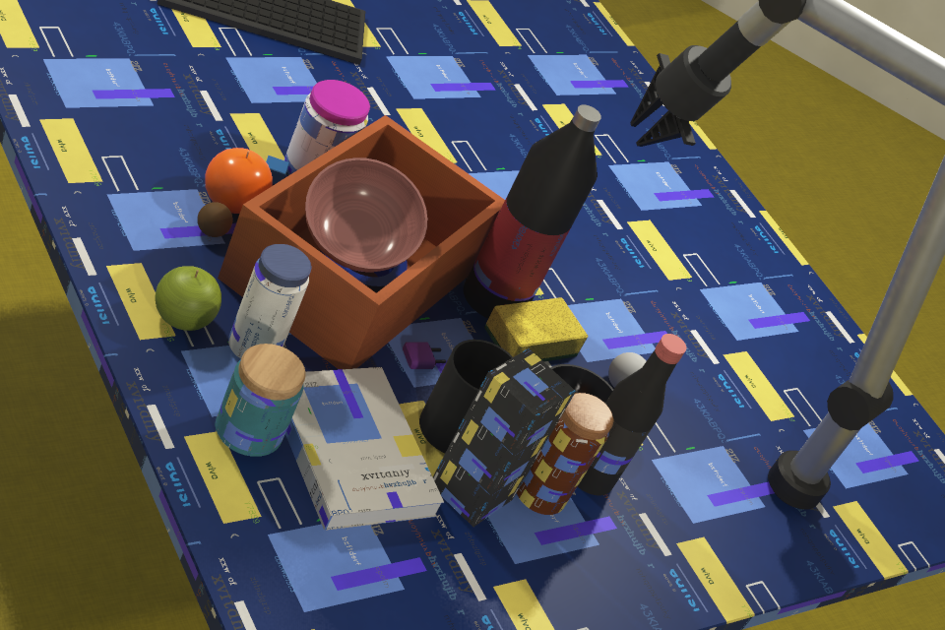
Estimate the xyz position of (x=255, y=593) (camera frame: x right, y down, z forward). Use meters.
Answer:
(-0.218, 0.279, 1.580)

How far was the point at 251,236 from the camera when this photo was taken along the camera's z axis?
182.2 cm

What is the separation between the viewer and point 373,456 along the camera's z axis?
5.682ft

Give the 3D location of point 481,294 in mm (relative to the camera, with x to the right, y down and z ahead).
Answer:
(12, -26, 1991)

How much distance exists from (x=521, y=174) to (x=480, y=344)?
0.227m

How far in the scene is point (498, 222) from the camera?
194.3 centimetres

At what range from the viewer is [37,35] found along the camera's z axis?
2.088 metres

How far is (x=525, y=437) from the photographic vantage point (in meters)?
1.647

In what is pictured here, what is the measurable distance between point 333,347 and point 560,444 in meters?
0.301

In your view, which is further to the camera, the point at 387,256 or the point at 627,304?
the point at 627,304

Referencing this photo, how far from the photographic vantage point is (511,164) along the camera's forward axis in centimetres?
226.4

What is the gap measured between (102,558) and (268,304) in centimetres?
84.1

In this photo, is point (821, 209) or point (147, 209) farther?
point (821, 209)

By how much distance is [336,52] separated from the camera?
2289 millimetres

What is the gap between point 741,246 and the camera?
232.5cm

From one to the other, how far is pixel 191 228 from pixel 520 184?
40.6cm

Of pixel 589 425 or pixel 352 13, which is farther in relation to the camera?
pixel 352 13

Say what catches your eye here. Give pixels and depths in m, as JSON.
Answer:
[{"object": "ball", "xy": [215, 220], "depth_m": 1.901}, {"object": "bowl", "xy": [365, 215], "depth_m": 1.892}]
